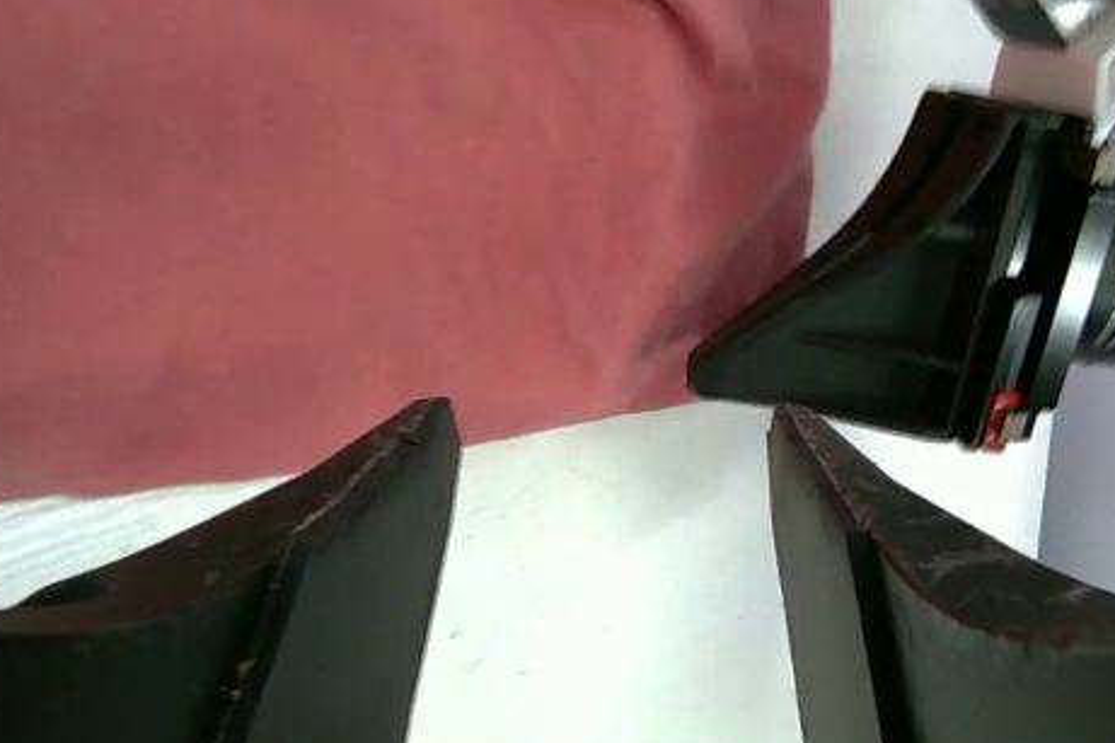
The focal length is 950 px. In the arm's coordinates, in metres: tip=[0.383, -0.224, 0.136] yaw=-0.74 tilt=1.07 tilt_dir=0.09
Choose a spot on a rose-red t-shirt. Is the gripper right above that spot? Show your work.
Rose-red t-shirt: pixel (347, 73)
Where the gripper would land: (251, 336)
Gap right in the image ≈ 0.026 m
Gap up in the image ≈ 0.060 m
Image right, in the arm's axes = (cos(yaw), sin(yaw)) = (cos(-0.74), sin(-0.74)) = (0.738, -0.674)
Image up, in the arm's axes = (-sin(yaw), cos(yaw)) = (0.674, 0.738)
Move = gap right · image right + gap up · image up = 0.026 · (0.738, -0.674) + 0.060 · (0.674, 0.738) = (0.060, 0.027) m
Goal = tip + move = (0.383, -0.224) + (0.060, 0.027) = (0.443, -0.197) m
Distance to move = √(0.060² + 0.027²) = 0.066 m
Lined up (within 0.02 m)? 0.066 ≥ 0.02, so no
